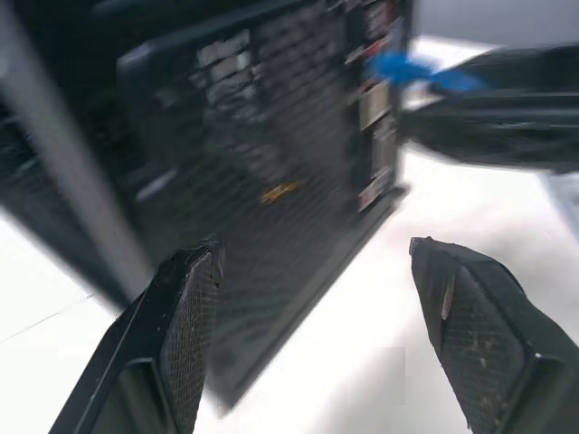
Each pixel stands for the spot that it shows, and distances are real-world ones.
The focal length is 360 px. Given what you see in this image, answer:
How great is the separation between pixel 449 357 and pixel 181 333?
5.8 centimetres

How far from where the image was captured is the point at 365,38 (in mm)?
171

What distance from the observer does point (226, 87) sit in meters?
0.119

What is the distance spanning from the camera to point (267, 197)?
0.507ft

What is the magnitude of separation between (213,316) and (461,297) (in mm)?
61

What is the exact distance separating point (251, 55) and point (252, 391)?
0.163 m

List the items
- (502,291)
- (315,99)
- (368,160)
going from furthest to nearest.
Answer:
1. (368,160)
2. (315,99)
3. (502,291)

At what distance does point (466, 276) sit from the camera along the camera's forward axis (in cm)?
7.2

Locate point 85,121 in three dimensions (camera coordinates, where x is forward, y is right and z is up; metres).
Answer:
(0.089, -0.052, 0.025)

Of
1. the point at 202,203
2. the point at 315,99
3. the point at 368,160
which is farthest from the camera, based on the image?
the point at 368,160

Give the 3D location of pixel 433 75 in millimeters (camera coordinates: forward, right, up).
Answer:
(171, 70, 69)

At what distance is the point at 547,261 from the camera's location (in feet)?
0.724

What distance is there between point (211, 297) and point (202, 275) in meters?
0.012

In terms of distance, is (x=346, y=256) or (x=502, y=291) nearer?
(x=502, y=291)

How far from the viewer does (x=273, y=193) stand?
15.7 centimetres

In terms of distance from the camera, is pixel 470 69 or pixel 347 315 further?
pixel 347 315

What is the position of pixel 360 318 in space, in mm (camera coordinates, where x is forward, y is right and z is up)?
(213, 42, -60)

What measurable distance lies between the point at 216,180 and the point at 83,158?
45mm

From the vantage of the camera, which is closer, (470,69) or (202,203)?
(202,203)

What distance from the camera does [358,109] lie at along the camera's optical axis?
0.188m

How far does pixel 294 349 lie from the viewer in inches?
8.05

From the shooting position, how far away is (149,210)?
0.355 ft

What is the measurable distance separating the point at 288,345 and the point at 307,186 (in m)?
0.095
